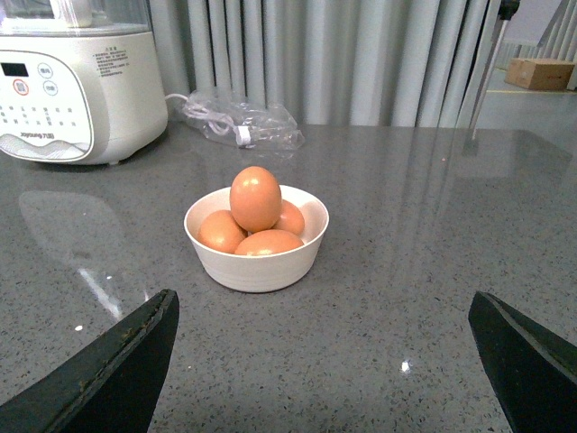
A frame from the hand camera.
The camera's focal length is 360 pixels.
Checking: how far is the point at x=285, y=55 from the point at x=435, y=210?
A: 29.4 inches
B: 16.2 inches
-> B: 16.2 inches
Checking: how far is the point at x=151, y=165 from the point at x=340, y=162?
A: 20.7 inches
B: 10.7 inches
-> B: 10.7 inches
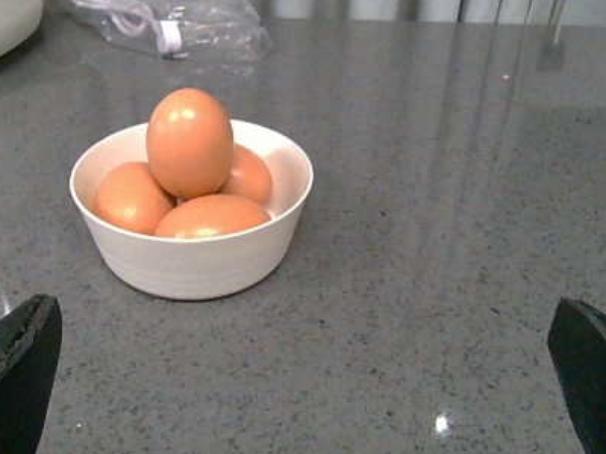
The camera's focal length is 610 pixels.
Checking: how far is the point at x=391, y=244 from the point at x=420, y=261? (in inches)
-> 0.7 inches
Checking: how far is the point at x=253, y=202 from the point at x=191, y=87?
A: 5.0 inches
B: 9.0 inches
-> B: 9.0 inches
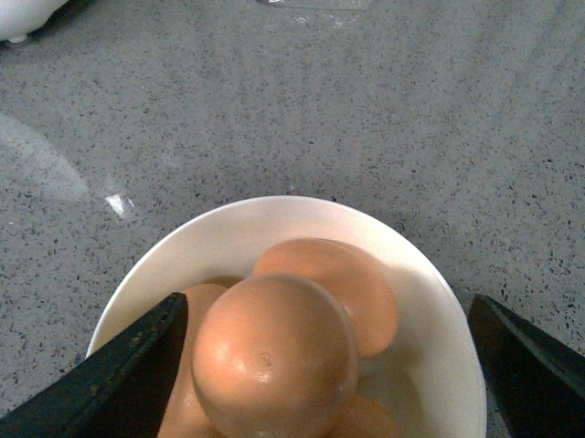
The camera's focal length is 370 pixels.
Checking: how far is the point at x=32, y=121 from the point at x=164, y=395?
A: 17.8 inches
B: 36.7 inches
C: 8.7 inches
-> C: 8.7 inches
Checking: how far is the point at x=251, y=116 from the point at x=0, y=61?
A: 7.6 inches
B: 11.3 inches
C: 16.9 inches
-> A: 7.6 inches
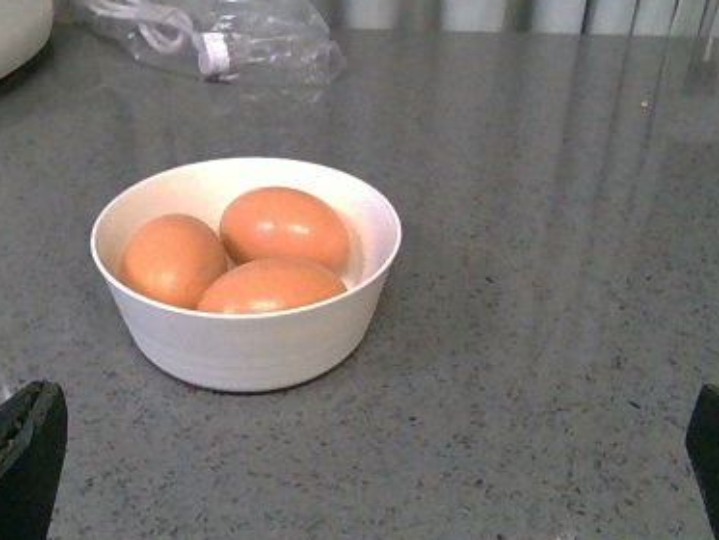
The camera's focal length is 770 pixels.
Checking: how far is the point at x=569, y=107 from the point at x=153, y=494?
A: 9.9 inches
B: 16.2 inches
-> B: 16.2 inches
Checking: how far is the point at x=550, y=332 from the point at x=673, y=313?
A: 2.3 inches
B: 4.9 inches
-> A: 2.3 inches
